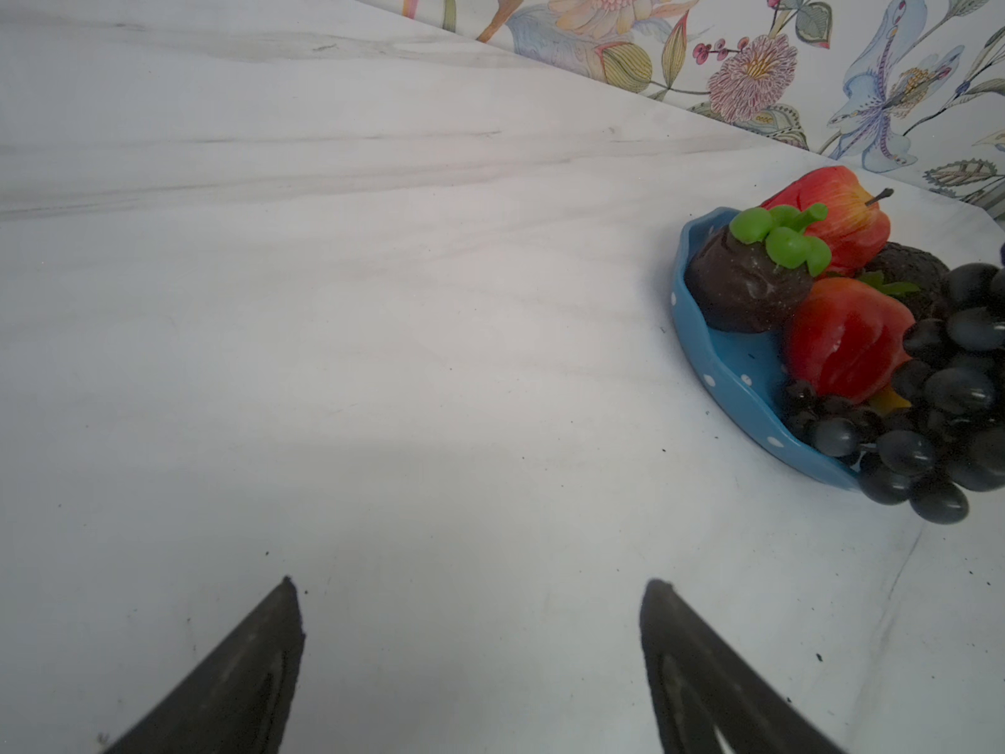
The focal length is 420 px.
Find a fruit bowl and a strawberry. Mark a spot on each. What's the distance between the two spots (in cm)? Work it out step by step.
Fruit bowl: at (737, 386), depth ≈ 21.7 cm
Strawberry: at (845, 331), depth ≈ 21.5 cm
Offset in the image plane ≈ 6.0 cm
Depth offset = 21.7 − 21.5 = 0.2 cm
Straight-line distance = √(offset in the image plane² + depth offset²) = √(6.0² + 0.2²) = 6.0 cm
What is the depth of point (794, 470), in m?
0.23
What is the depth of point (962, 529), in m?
0.25
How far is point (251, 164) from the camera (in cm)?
22.5
